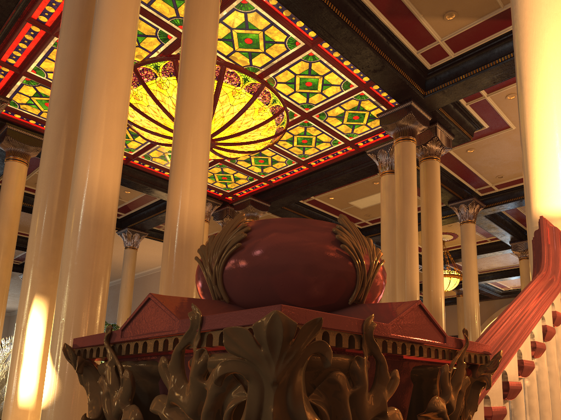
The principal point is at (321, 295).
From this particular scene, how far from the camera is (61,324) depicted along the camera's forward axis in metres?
3.42

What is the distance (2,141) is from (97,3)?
569 cm

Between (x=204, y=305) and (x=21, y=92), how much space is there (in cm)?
932

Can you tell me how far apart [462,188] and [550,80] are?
9.54 metres

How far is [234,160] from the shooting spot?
33.1 ft

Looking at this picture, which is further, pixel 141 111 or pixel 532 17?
pixel 141 111

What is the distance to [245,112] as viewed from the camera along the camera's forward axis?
25.3 ft

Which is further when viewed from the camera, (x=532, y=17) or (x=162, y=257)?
(x=162, y=257)

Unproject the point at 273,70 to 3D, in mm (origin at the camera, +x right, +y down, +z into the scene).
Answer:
(-717, -3391, 7185)

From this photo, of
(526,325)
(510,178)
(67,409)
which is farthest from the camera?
(510,178)

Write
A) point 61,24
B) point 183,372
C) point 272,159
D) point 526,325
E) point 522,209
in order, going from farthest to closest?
point 522,209 > point 272,159 > point 61,24 > point 526,325 > point 183,372

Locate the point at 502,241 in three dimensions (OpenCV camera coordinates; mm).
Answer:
(5890, -1691, 15253)

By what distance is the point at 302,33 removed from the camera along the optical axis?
21.3 ft

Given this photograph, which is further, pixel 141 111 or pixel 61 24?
pixel 141 111

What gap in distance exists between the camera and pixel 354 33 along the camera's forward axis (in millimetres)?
6121

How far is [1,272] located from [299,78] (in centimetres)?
585

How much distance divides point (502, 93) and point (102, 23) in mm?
6262

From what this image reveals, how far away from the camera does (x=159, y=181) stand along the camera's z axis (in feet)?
35.8

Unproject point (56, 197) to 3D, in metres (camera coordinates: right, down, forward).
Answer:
(-2.33, -0.86, 4.21)

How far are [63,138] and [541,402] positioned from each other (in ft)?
14.7

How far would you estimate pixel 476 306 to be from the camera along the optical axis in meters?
10.9

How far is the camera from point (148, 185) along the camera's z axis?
35.2 feet

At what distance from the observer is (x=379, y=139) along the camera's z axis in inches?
363
